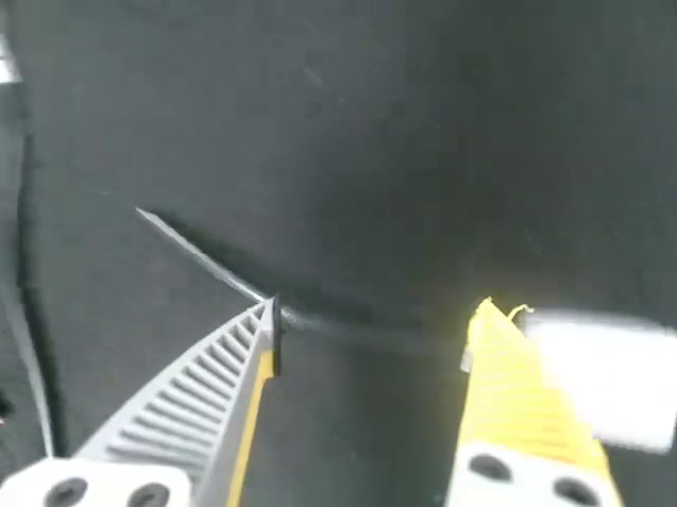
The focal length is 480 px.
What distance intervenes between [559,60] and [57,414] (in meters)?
0.212

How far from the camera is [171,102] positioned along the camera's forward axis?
6.39 inches

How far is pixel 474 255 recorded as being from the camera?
17.2 centimetres

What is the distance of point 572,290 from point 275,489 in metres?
0.127

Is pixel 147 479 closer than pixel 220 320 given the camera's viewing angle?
Yes

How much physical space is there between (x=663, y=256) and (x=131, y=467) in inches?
7.46

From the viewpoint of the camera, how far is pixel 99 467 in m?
0.074

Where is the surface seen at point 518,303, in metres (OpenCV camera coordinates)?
(0.069, 0.020, 0.174)

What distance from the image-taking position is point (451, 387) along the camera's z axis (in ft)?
0.567

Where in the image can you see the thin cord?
(294, 317)

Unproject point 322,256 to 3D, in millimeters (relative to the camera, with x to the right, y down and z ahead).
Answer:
(-2, 3, 168)

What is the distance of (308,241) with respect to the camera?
16.7 cm

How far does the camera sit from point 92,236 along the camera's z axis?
6.33 inches

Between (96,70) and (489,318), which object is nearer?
(489,318)

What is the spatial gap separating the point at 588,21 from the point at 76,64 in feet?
0.588

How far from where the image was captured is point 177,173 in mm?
163

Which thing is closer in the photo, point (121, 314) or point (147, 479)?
point (147, 479)

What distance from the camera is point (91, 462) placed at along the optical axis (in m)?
0.075
